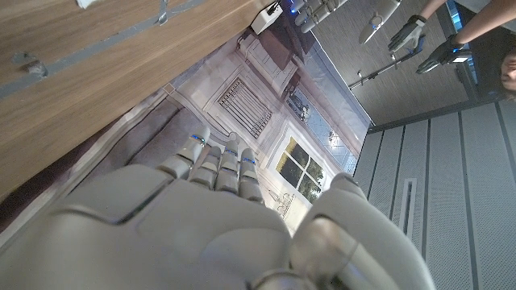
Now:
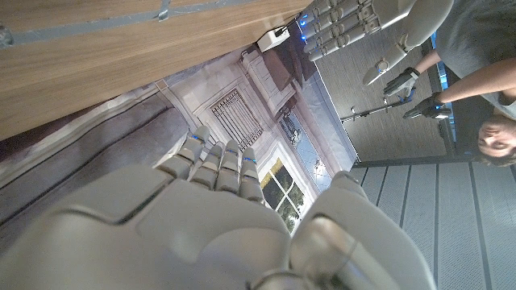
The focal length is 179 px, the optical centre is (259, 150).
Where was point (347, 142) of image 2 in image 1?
[359, 108]
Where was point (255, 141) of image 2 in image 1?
[266, 124]
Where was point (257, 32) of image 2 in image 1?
[249, 15]
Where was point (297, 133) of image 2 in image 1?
[305, 109]
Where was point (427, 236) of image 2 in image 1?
[456, 187]
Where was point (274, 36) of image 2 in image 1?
[267, 15]
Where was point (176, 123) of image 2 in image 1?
[189, 122]
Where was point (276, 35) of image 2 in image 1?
[269, 13]
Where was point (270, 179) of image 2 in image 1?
[286, 158]
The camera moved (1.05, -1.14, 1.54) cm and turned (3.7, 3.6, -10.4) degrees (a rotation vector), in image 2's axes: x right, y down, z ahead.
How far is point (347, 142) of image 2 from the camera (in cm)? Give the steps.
In image 1: (359, 108)
Lens distortion: small
With the camera's turn undone = (359, 108) rotated by (-3.7, -3.6, 10.4) degrees = (349, 138)
Disparity in y = 138 - 142 = -4 px, too small to triangulate
Depth ≈ 106.8 cm
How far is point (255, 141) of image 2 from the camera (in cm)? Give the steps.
In image 1: (266, 124)
Lens distortion: small
With the camera's turn undone = (266, 124) rotated by (-3.7, -3.6, 10.4) degrees = (258, 136)
Disparity in y = 136 - 141 = -5 px, too small to triangulate
Depth ≈ 71.0 cm
